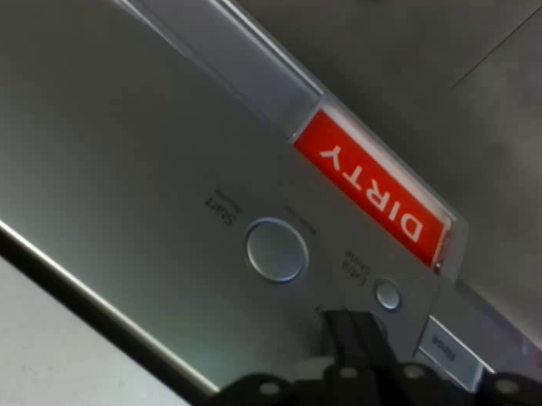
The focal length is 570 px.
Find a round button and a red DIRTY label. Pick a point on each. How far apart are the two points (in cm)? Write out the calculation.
Round button: at (274, 244), depth: about 18.2 cm
Red DIRTY label: at (333, 151), depth: about 22.9 cm
Difference in the image plane: about 4.8 cm
Depth difference = 22.9 - 18.2 = 4.7 cm
Total distance = sqrt(difference in the image plane^2 + depth difference^2) = sqrt(4.8^2 + 4.7^2) = 6.7 cm
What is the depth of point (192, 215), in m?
0.173
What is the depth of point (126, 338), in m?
0.154
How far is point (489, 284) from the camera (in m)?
0.967
